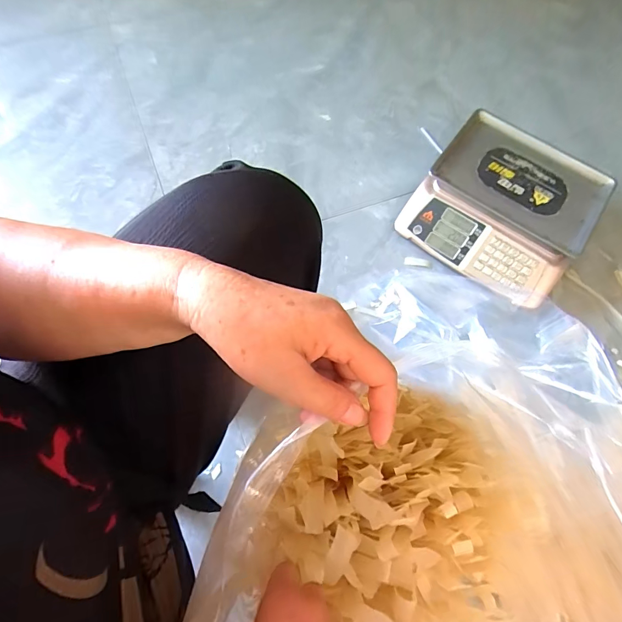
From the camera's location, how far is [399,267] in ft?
2.659

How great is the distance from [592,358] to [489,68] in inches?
34.69

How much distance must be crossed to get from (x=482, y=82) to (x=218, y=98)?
730mm

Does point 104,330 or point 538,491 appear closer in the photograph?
point 104,330

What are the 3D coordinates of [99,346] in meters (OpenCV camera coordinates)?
(-0.138, 0.023, 0.249)

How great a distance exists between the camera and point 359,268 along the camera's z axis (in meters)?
0.814

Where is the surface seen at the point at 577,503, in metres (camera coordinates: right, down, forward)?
(0.448, 0.323, 0.633)

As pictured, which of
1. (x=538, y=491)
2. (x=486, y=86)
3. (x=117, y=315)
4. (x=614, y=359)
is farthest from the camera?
(x=486, y=86)

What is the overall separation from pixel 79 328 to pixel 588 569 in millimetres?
807

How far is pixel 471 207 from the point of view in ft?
2.590

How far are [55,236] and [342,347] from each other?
204 mm

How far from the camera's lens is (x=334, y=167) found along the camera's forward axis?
927 mm

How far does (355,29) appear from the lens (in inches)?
39.98

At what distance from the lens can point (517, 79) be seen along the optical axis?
3.504ft

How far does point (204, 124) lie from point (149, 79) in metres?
0.247

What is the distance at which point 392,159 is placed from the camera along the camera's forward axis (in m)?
0.935

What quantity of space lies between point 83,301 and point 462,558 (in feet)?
1.303

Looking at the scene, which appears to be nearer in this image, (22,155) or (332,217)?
(332,217)

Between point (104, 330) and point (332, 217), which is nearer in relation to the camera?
point (104, 330)

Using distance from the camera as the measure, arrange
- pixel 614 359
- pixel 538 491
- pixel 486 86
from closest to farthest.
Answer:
pixel 538 491, pixel 614 359, pixel 486 86

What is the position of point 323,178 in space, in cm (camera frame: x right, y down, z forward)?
(3.0, -32.7, 93.0)

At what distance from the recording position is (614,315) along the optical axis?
31.95 inches

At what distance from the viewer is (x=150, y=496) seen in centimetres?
30.3
